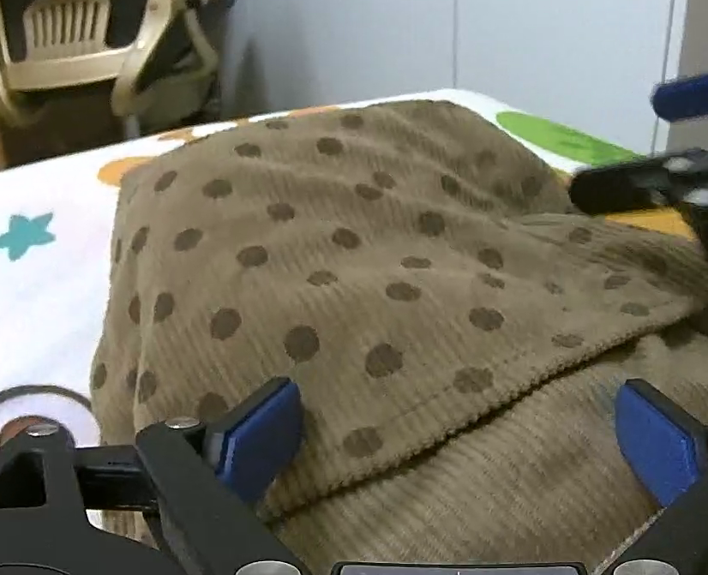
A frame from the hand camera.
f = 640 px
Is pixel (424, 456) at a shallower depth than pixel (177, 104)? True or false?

true

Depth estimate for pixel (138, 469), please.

9.3 centimetres

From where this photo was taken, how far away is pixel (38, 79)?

100.2 centimetres

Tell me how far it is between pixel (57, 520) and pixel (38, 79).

113.8 centimetres

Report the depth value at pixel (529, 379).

14.6 centimetres

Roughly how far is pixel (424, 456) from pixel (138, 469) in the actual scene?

6.8 centimetres

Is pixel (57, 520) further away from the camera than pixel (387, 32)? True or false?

false

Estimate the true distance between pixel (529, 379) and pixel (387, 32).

98.2 centimetres

